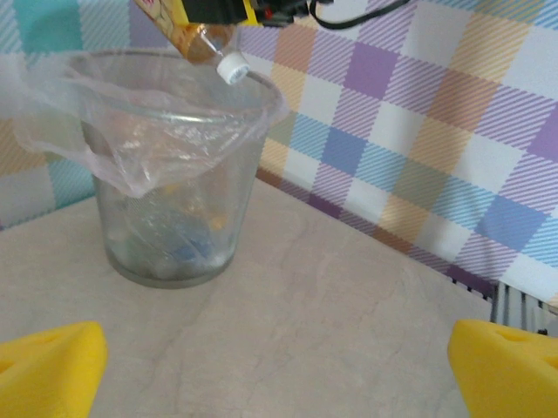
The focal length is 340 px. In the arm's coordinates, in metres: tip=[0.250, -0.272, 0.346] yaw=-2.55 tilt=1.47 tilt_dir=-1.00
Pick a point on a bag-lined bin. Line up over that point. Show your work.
Bag-lined bin: at (166, 209)
Going straight down, the gripper lands: below the picture
Error right in the picture: about -0.102 m
Error up in the picture: about 0.299 m
Picture right, in the arm's axes = (cos(yaw), sin(yaw)) = (cos(-2.55), sin(-2.55)) = (-0.830, -0.558)
Picture up, in the arm's axes = (-sin(yaw), cos(yaw)) = (0.558, -0.830)
Move = error right * picture right + error up * picture up = -0.102 * (-0.830, -0.558) + 0.299 * (0.558, -0.830) = (0.252, -0.191) m
New position = tip + move = (0.250, -0.272) + (0.252, -0.191) = (0.502, -0.463) m
Length of the move = sqrt(0.252^2 + (-0.191)^2) = 0.316 m
Lined up before moving (within 0.02 m)? 0.316 >= 0.02, so no
